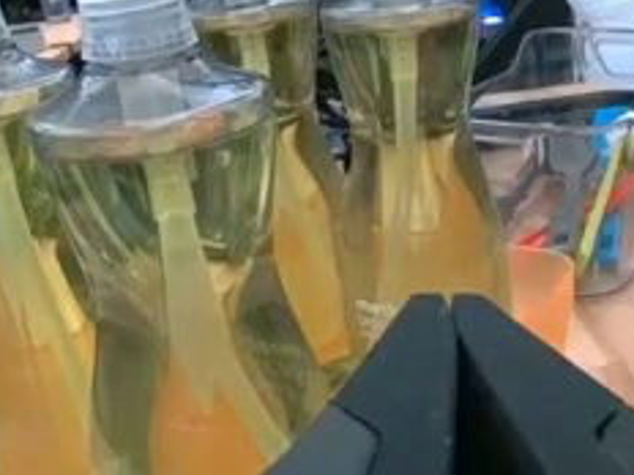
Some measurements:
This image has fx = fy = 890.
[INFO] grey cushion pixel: Grey cushion not visible.
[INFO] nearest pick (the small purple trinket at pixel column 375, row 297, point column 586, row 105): Not found.
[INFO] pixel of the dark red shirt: Not in the image.
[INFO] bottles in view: Yes.
